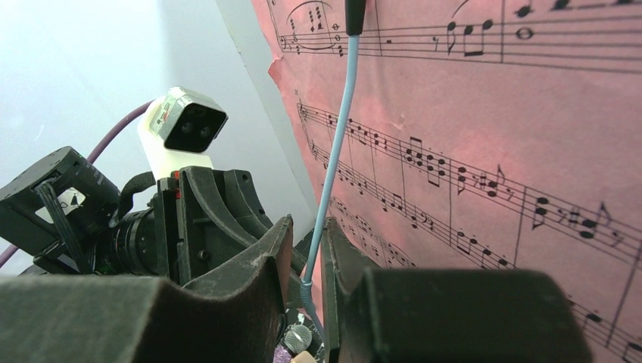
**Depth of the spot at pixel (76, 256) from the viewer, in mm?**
237 millimetres

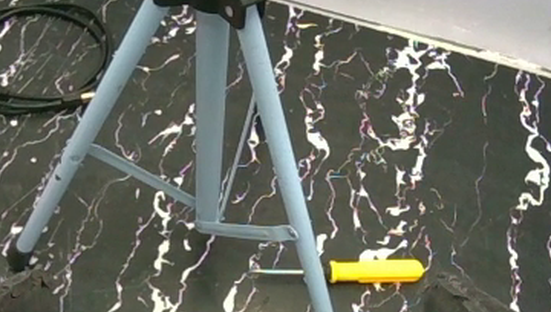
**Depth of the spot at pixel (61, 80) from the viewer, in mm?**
668 millimetres

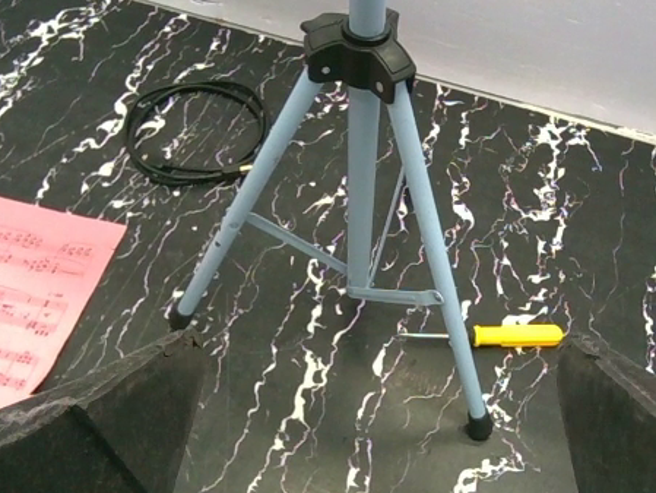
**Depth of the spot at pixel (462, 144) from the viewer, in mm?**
697 millimetres

